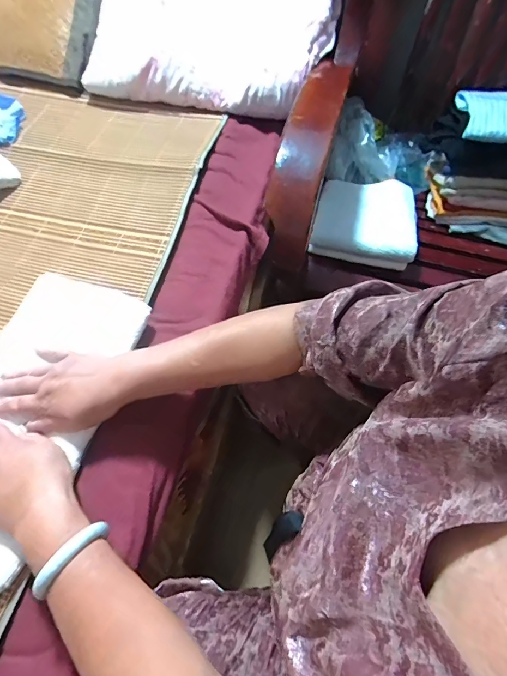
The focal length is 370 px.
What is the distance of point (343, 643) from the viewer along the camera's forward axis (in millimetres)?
244

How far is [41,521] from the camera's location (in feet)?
1.108

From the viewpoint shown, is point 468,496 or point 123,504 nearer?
point 468,496

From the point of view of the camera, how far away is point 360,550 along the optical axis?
26.0 cm

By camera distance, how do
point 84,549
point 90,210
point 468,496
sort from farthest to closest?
1. point 90,210
2. point 84,549
3. point 468,496

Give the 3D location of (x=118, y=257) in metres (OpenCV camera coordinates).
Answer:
(-0.204, -0.122, 0.557)

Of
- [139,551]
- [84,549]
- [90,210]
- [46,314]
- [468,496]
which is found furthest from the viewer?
[90,210]

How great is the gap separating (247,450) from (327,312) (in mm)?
459

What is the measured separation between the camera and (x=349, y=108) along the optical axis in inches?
32.66

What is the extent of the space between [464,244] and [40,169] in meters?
0.823

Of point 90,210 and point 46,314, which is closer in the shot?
point 46,314

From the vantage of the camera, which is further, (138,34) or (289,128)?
(138,34)

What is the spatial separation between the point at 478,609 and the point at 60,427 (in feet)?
1.351

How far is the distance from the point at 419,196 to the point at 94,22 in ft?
2.534

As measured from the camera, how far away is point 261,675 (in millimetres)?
364

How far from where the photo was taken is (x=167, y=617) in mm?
327

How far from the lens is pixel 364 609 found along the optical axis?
245 millimetres

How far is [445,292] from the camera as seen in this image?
28.3 centimetres

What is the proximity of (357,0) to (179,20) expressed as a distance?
0.339 m

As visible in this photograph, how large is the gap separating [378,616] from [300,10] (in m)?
0.889

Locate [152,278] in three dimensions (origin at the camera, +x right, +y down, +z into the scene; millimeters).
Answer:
(-147, -87, 536)

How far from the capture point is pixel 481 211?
73.8cm

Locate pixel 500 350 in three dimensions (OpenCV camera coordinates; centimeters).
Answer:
(14.5, 0.7, 21.7)
